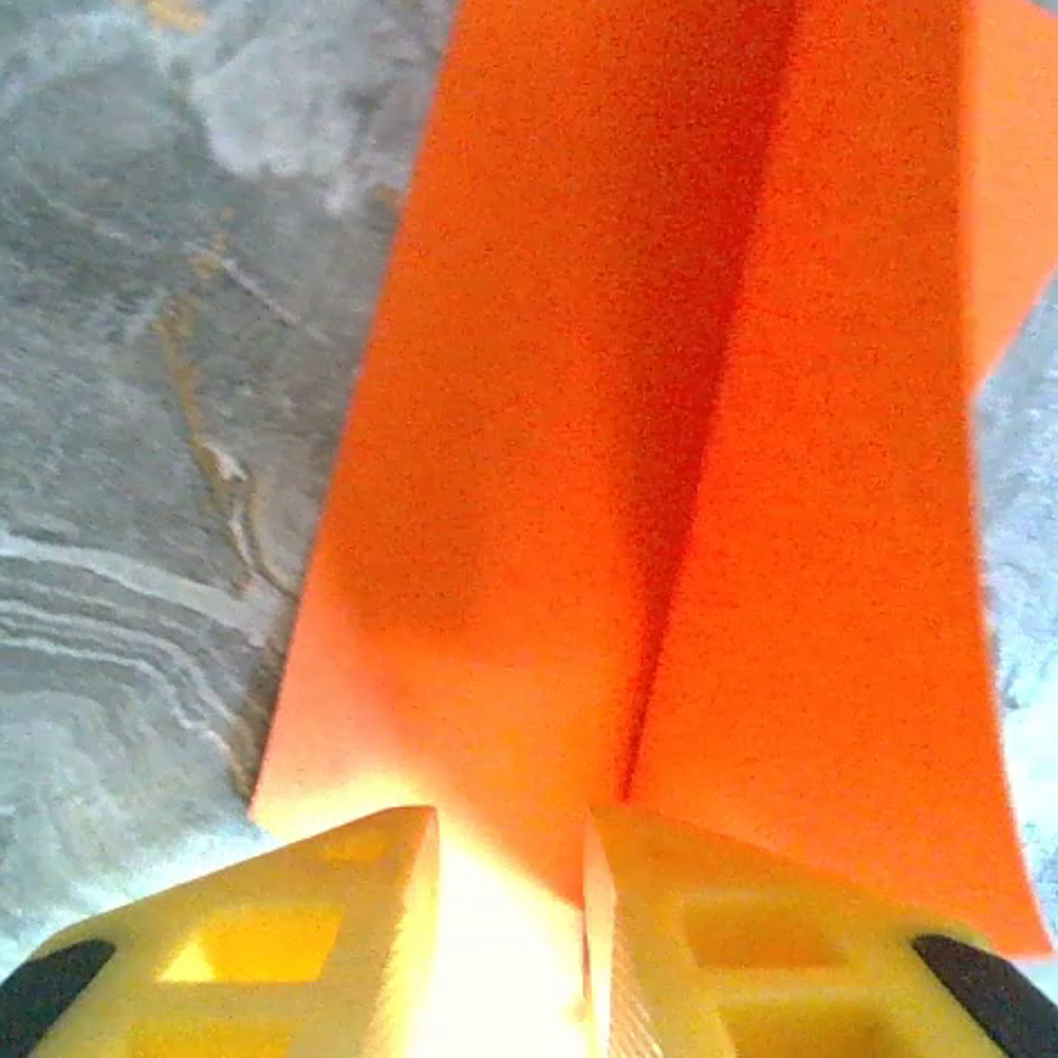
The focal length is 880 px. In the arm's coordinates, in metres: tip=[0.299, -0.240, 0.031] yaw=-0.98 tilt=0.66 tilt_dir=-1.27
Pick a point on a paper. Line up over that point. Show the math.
Paper: at (664, 431)
Going straight down, the gripper lands at: (440, 772)
Gap right in the image ~ 0.032 m
Gap up in the image ~ 0.034 m
Image right, in the arm's axes = (cos(yaw), sin(yaw)) = (cos(-0.98), sin(-0.98)) = (0.557, -0.830)
Image up, in the arm's axes = (-sin(yaw), cos(yaw)) = (0.830, 0.557)
Move = gap right * image right + gap up * image up = 0.032 * (0.557, -0.830) + 0.034 * (0.830, 0.557) = (0.046, -0.008) m
New position = tip + move = (0.299, -0.240) + (0.046, -0.008) = (0.345, -0.248) m
Distance to move = sqrt(0.046**2 + (-0.008)**2) = 0.047 m
Already lined up (within 0.02 m)? 0.047 >= 0.02, so no
